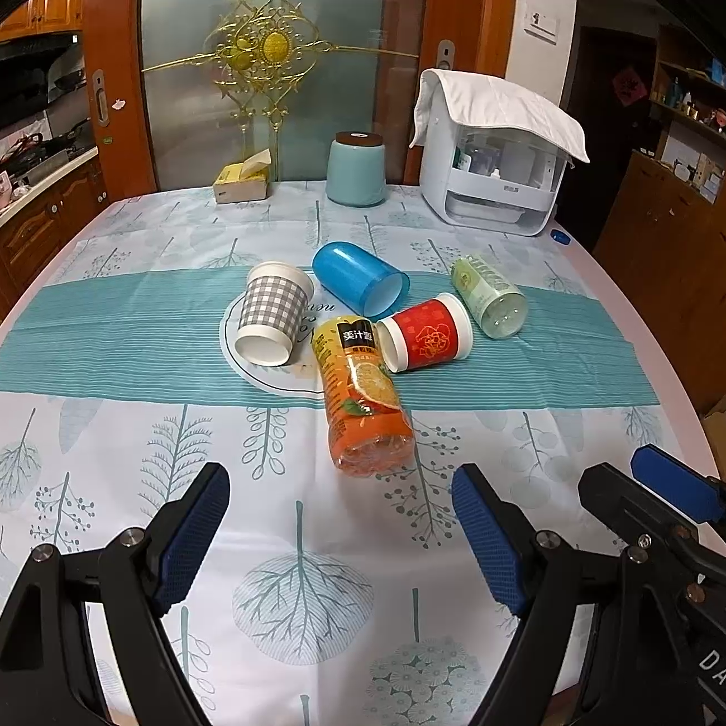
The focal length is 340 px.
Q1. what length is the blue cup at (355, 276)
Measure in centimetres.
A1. 10.9

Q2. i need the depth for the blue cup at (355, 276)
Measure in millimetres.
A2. 353

